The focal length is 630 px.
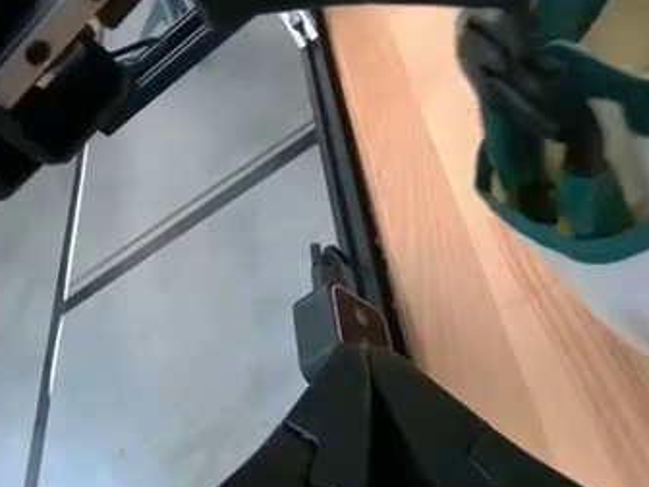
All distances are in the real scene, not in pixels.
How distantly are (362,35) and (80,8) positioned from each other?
374mm

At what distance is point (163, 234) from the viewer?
2168 mm

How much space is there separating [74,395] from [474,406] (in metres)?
1.989

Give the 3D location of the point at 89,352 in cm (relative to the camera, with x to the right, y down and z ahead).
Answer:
(-79.2, 36.9, 208.4)

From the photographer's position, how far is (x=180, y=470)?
1571mm

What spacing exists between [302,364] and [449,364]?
7.5cm

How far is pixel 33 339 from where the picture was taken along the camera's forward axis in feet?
7.768

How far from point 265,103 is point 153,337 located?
0.880 metres

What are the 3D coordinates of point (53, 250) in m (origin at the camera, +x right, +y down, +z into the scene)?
(-1.156, 0.030, 2.642)

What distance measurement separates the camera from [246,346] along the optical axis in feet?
5.402

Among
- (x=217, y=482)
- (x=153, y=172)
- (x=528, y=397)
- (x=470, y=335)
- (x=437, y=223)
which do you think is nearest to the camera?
(x=528, y=397)

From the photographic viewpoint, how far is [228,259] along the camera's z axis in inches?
73.89

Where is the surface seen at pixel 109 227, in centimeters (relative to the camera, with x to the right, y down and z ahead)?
(-84.4, -6.3, 244.2)

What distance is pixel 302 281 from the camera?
1.638 meters

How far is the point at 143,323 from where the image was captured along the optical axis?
1980 mm

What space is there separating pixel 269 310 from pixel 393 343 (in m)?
1.344

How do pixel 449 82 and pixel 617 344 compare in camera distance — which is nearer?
pixel 617 344

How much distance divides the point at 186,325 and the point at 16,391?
0.889 metres

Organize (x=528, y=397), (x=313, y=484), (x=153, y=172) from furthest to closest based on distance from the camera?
(x=153, y=172)
(x=528, y=397)
(x=313, y=484)

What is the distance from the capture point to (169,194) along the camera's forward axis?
2.285m

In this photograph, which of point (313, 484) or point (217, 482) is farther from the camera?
point (217, 482)

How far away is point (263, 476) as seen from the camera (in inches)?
2.43

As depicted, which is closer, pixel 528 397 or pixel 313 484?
pixel 313 484
